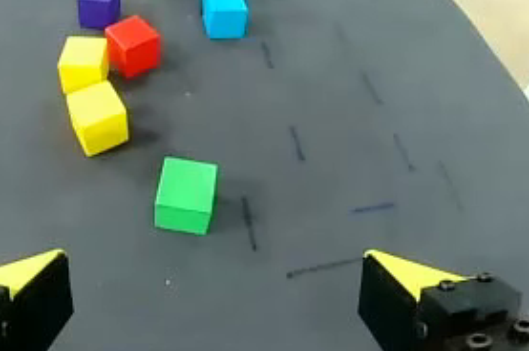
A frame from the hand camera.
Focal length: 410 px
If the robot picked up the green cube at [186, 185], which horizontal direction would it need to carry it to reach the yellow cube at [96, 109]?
left
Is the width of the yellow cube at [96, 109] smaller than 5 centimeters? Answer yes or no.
yes
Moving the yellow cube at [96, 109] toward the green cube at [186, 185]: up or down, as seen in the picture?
down
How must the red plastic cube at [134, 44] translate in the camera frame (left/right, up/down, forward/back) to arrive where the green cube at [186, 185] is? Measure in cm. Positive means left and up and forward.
(-4.4, -8.7, -6.7)
